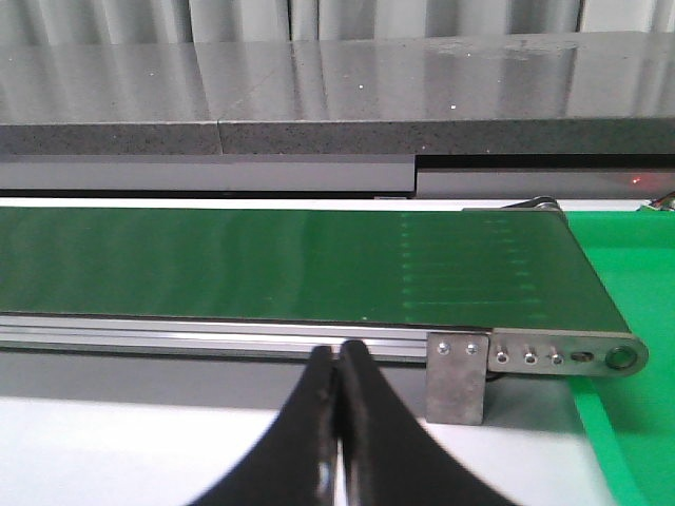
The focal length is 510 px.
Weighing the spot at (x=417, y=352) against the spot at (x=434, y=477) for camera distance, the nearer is the spot at (x=434, y=477).
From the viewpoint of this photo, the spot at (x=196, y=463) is 0.305 m away.
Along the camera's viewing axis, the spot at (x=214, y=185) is 0.624 m out.
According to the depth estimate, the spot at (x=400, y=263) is 0.348 m from the camera.
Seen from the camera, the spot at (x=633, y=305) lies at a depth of 0.399 m.
